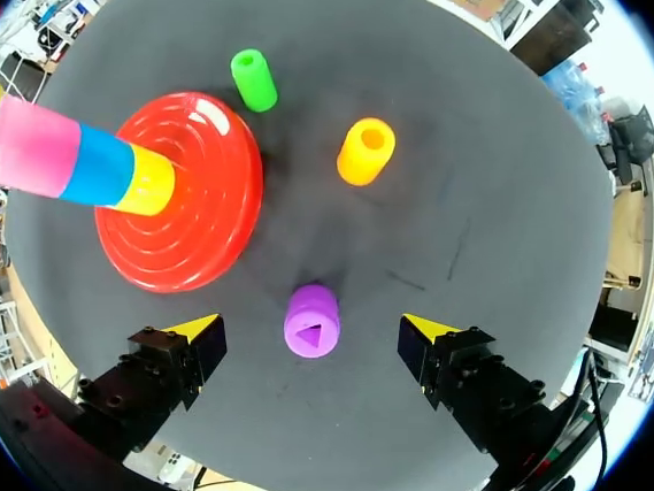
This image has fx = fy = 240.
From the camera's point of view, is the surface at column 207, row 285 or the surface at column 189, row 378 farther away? the surface at column 207, row 285
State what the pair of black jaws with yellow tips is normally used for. Gripping and picking up objects
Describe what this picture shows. Two black gripper jaws with yellow tips reach over a round grey table holding small green, orange and purple cylinders and a red round base with a pink, blue and yellow stack on it.
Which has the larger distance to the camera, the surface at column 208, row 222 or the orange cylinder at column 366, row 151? the surface at column 208, row 222
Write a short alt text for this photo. Robot gripper jaws above a grey table with colourful plastic pieces.
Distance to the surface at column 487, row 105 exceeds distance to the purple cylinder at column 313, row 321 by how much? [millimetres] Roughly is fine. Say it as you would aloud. forty-eight millimetres
